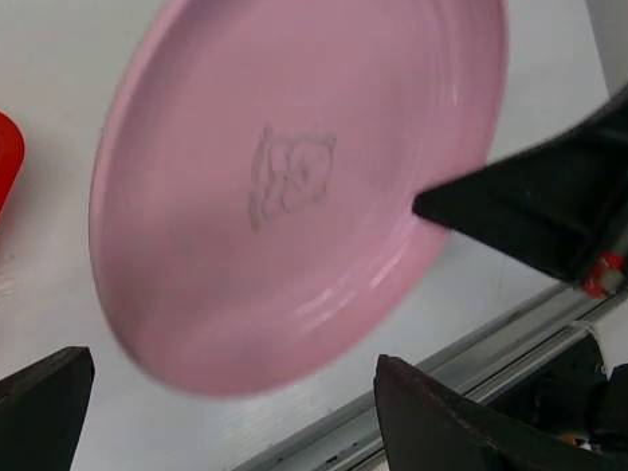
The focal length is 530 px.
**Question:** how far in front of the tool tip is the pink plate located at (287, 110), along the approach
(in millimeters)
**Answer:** 94 millimetres

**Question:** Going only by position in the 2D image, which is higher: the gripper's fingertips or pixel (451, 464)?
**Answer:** The gripper's fingertips

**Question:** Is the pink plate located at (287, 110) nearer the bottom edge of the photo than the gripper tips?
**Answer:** No

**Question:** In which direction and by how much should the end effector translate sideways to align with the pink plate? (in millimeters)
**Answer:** Right: 19 millimetres

